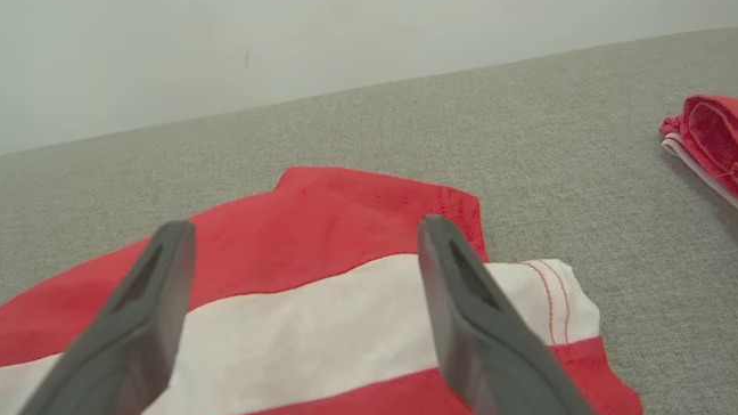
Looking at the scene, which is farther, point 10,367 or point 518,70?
point 518,70

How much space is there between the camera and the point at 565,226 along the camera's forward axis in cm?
25.4

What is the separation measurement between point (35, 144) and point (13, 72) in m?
0.088

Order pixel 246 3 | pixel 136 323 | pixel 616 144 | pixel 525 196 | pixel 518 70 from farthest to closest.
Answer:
pixel 246 3 → pixel 518 70 → pixel 616 144 → pixel 525 196 → pixel 136 323

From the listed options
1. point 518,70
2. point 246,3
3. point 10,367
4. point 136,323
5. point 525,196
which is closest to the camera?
point 136,323

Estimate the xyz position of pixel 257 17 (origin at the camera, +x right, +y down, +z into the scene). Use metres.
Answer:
(-0.117, -0.201, 0.584)

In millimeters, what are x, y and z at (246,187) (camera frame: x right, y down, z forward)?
(-72, -12, 322)

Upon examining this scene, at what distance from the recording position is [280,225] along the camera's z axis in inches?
8.43

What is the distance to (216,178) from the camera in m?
0.339

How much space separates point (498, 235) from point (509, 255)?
0.59 inches

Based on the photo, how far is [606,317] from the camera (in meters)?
0.212

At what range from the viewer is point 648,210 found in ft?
0.840

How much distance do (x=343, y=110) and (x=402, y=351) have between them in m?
0.263

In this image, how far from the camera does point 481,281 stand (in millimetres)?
93

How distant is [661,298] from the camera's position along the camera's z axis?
0.215 m

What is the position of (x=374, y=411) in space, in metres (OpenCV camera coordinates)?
(0.002, 0.062, 0.169)

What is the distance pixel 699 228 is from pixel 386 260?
0.459 feet

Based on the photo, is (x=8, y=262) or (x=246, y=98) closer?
(x=8, y=262)

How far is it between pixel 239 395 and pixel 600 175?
20.5 centimetres

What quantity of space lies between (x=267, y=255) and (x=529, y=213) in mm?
129

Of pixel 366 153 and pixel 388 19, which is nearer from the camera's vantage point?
pixel 366 153

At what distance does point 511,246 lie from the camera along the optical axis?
0.815 feet

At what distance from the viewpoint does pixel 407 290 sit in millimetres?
189
